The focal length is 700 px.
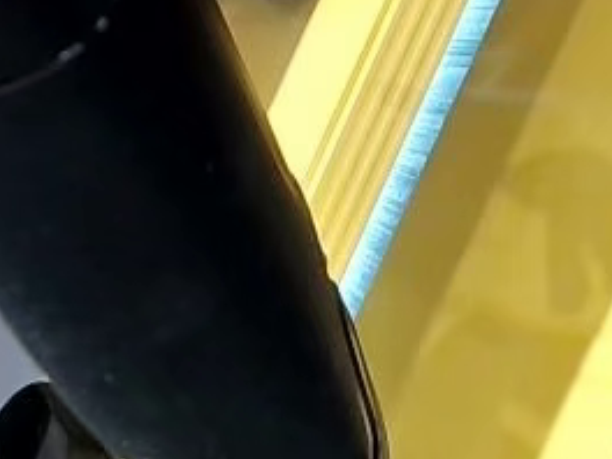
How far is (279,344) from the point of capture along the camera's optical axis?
0.073 meters

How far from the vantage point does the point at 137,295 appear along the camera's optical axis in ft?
0.211

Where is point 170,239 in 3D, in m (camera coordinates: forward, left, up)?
(0.062, 0.012, -0.001)

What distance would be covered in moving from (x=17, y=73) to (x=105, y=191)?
0.48 inches

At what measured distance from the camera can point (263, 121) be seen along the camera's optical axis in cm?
6.9

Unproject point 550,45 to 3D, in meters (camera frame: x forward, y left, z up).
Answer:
(0.821, -0.288, 0.218)

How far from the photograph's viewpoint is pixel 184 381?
0.071m

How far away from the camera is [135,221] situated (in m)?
0.060

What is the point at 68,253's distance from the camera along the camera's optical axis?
61 millimetres

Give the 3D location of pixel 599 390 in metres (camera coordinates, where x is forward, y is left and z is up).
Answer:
(0.559, -0.217, -0.117)

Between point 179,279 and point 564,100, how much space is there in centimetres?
78.9

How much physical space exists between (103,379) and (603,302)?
26.53 inches

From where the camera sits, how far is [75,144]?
0.055 metres

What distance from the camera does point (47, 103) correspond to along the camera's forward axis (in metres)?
0.053

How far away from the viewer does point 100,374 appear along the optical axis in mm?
70
